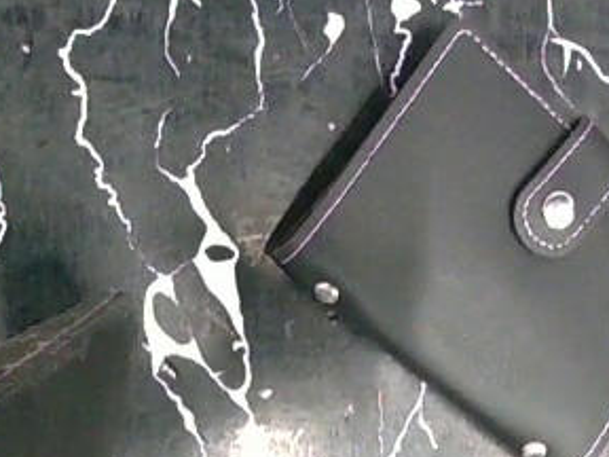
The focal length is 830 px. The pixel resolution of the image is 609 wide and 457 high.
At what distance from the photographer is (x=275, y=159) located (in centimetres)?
21.2

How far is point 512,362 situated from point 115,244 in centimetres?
10.6

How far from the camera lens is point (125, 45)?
7.96 inches

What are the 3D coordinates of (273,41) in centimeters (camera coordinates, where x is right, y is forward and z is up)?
(-0.7, 21.1, 4.8)

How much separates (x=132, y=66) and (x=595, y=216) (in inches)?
4.95

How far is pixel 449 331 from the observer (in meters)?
0.212

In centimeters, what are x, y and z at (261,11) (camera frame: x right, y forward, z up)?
(-1.1, 21.0, 5.5)

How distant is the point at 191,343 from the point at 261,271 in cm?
2.5

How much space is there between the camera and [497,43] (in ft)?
0.746

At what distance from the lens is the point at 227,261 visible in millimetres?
209

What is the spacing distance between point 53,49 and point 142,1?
0.079ft

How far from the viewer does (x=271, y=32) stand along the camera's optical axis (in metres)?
0.211

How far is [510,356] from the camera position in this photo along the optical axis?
0.214 meters

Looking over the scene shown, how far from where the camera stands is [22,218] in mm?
197

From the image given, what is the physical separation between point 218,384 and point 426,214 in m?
0.067

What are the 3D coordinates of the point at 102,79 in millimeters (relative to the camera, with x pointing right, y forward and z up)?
(-48, 201, 36)

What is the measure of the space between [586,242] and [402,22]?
7.8 cm

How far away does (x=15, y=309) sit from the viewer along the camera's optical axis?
0.197 meters
